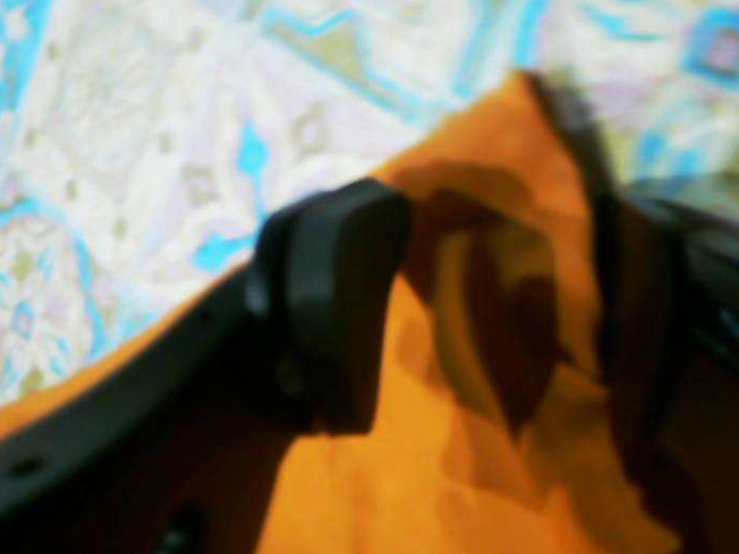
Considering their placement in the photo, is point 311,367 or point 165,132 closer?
point 311,367

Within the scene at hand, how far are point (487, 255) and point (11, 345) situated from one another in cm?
20.6

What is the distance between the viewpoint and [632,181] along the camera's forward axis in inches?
4.29

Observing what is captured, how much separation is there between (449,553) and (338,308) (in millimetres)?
72

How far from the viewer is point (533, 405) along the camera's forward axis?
107mm

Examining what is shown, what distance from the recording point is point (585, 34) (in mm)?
115

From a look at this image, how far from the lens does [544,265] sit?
107 millimetres

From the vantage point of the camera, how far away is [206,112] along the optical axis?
0.600 ft

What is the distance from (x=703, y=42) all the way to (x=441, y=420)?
9.2cm

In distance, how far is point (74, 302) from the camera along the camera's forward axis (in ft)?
0.729

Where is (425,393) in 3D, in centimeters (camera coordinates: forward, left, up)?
(12.6, -1.3, -2.5)

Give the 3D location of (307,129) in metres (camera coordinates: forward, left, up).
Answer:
(0.160, 0.015, 0.039)

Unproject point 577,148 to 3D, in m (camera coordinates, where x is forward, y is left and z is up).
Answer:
(0.111, -0.042, 0.026)

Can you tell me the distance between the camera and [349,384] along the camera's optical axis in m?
0.090

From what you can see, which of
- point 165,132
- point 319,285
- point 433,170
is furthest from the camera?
point 165,132

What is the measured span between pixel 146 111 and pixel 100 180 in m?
0.031

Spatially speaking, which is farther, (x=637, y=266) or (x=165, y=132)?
(x=165, y=132)

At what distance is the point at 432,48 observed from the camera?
13.7 centimetres

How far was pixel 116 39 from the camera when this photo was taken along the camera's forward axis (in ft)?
0.683

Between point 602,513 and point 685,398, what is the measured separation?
30mm

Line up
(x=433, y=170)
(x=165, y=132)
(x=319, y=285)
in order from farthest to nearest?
(x=165, y=132), (x=433, y=170), (x=319, y=285)

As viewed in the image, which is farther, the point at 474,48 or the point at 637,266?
the point at 474,48

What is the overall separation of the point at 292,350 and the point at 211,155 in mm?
111
